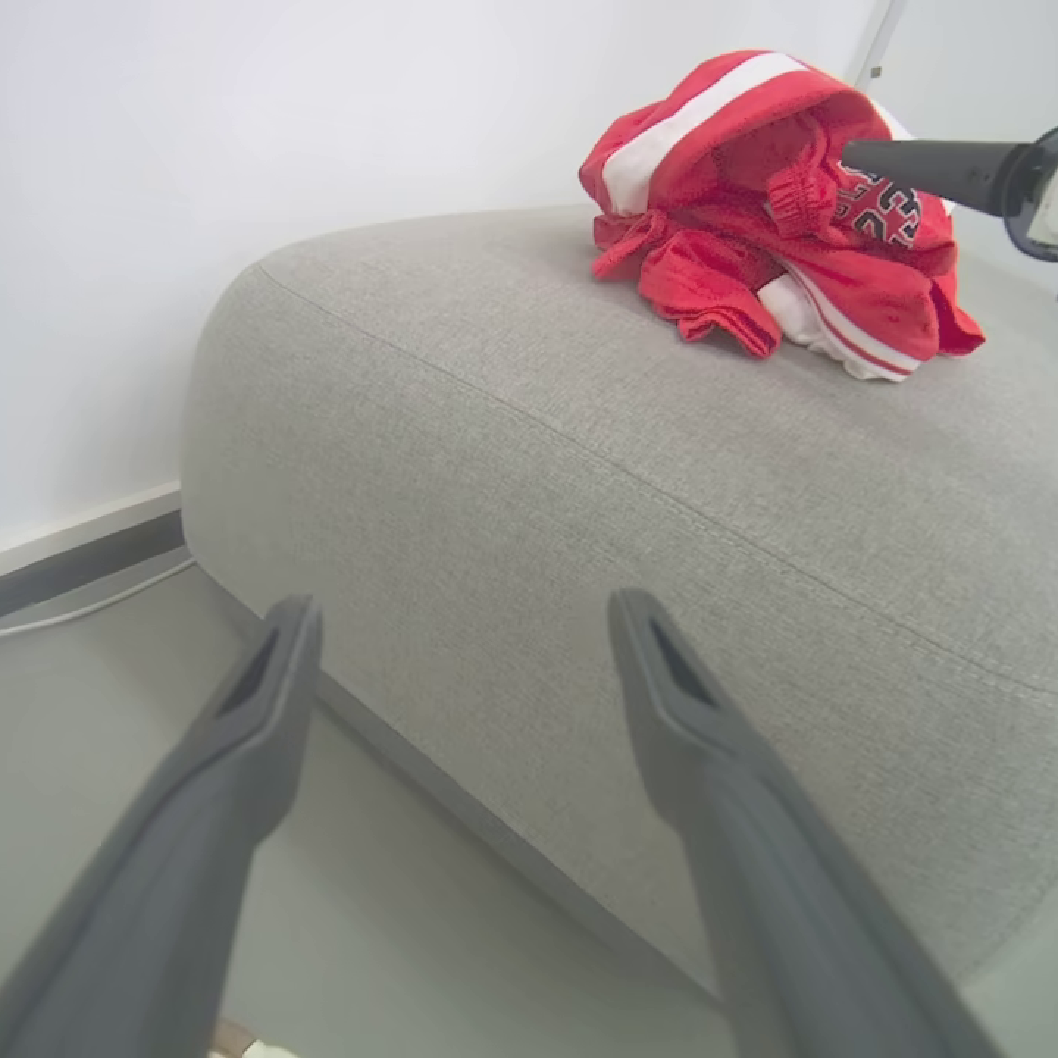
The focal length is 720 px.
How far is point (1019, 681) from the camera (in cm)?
27.0
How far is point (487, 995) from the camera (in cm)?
45.7
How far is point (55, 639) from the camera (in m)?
0.599
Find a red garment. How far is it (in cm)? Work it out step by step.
Pixel: (781, 247)
Endpoints: (719, 58), (799, 342)
Span in the image = √((799 − 719)² + (342 − 58)²) = 295 px
True span ≈ 16.3 cm
Depth = focal length × true span ÷ span in the image = 720 × 16.3 ÷ 295 = 39.8 cm
